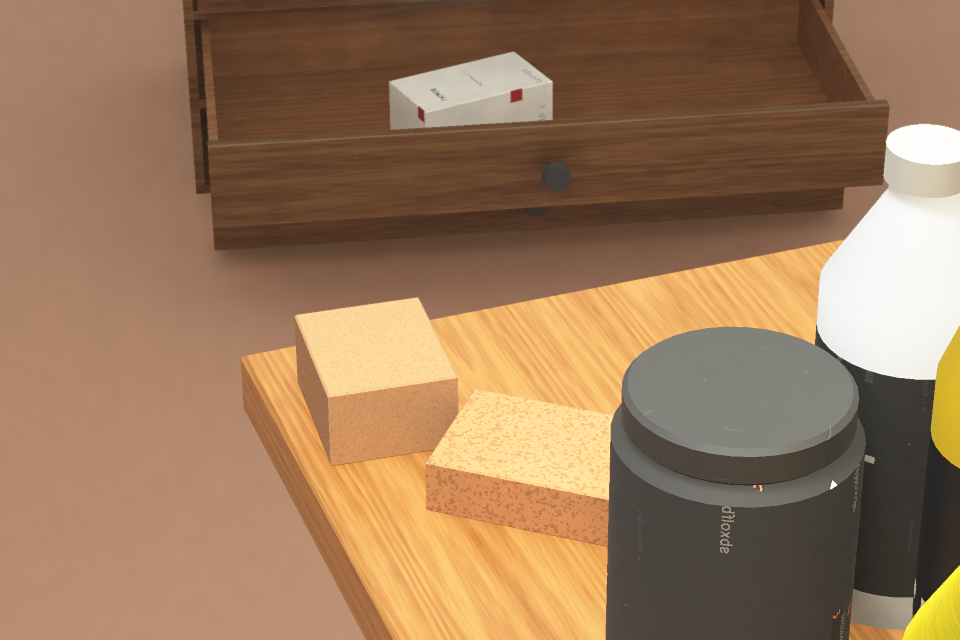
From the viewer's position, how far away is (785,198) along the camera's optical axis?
2592mm

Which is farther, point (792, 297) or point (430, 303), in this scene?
point (430, 303)

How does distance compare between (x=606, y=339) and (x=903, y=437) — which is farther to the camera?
(x=606, y=339)

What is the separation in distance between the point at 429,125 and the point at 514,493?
1452mm

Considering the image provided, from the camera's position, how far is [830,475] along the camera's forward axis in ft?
2.881

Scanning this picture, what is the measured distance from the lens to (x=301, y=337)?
1.083 metres

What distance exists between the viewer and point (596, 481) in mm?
1006

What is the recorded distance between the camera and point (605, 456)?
40.17 inches

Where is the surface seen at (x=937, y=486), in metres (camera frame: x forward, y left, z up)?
(0.866, -0.153, -0.056)

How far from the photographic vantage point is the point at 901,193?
897 mm

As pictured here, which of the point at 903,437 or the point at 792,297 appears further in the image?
the point at 792,297

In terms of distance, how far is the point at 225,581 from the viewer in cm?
210.3

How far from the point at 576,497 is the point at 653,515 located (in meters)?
0.119

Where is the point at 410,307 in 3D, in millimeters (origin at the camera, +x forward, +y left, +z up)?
(1097, 29, 5)

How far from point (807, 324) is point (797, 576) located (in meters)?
0.278

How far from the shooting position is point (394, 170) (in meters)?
2.373

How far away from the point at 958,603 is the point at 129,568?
1.608m
